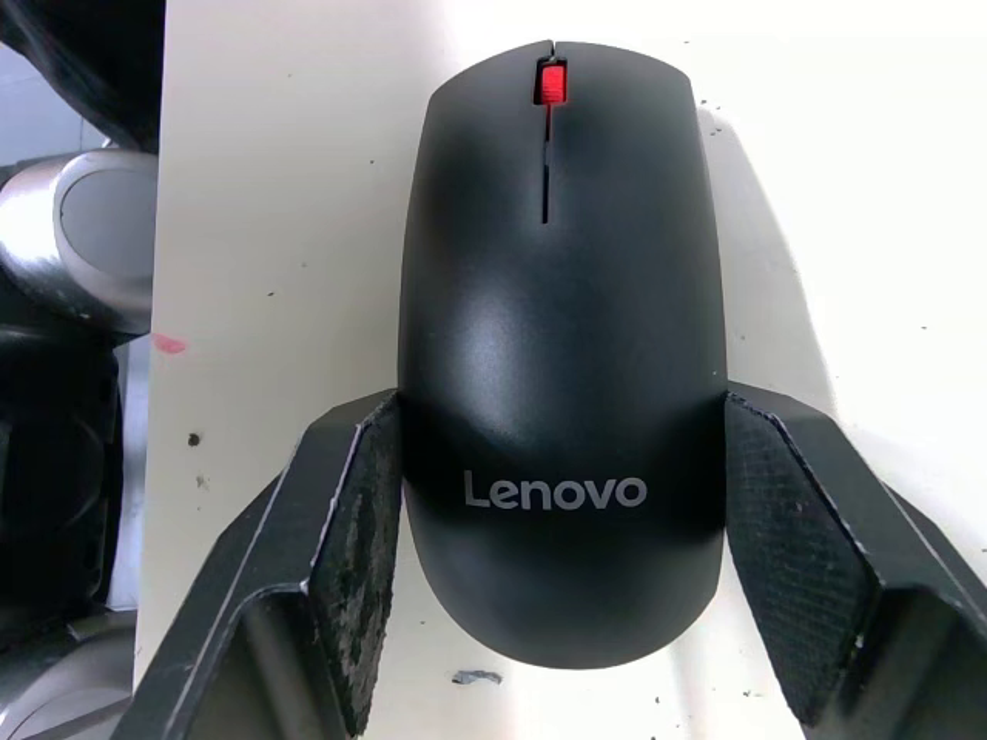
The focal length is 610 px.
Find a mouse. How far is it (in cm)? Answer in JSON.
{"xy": [563, 346], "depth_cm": 8.6}
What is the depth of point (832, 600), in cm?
6.0
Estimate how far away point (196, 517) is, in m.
0.135
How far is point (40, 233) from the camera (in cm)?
26.2
